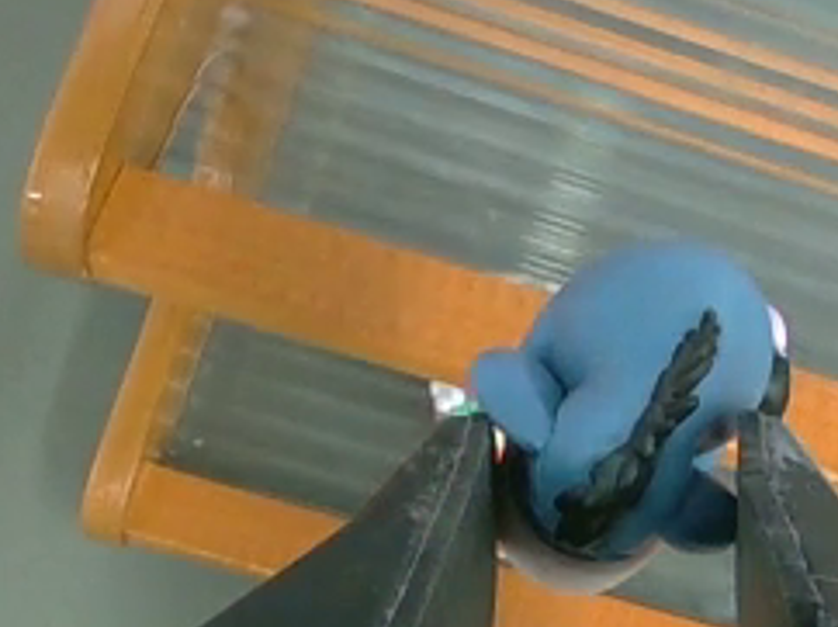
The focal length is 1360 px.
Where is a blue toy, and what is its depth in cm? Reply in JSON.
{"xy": [625, 396], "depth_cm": 14.2}
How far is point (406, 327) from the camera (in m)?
0.241
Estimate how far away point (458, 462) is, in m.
0.129
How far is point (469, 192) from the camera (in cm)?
40.5
